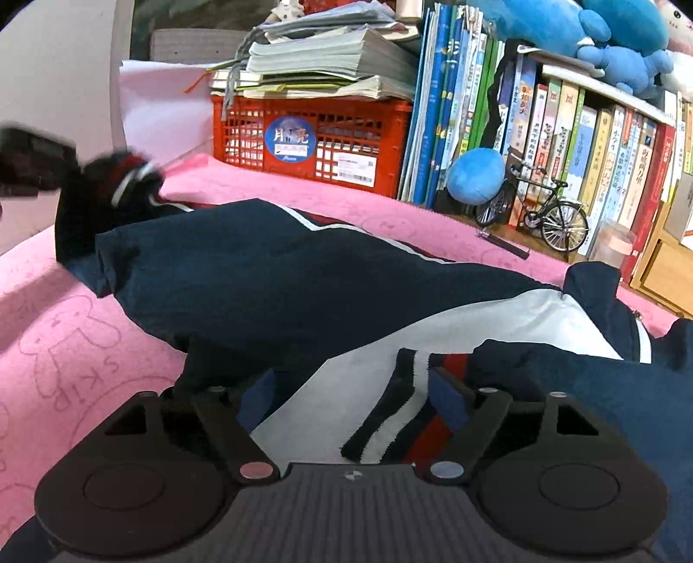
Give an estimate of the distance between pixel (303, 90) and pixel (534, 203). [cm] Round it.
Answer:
Somewhere around 32 cm.
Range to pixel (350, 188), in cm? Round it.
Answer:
43 cm from the camera.
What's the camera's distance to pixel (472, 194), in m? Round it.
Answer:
About 0.34 m.
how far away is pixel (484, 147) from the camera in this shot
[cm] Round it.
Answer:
About 33 cm from the camera.
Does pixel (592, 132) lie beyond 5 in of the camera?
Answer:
yes
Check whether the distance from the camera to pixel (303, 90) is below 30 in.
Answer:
yes
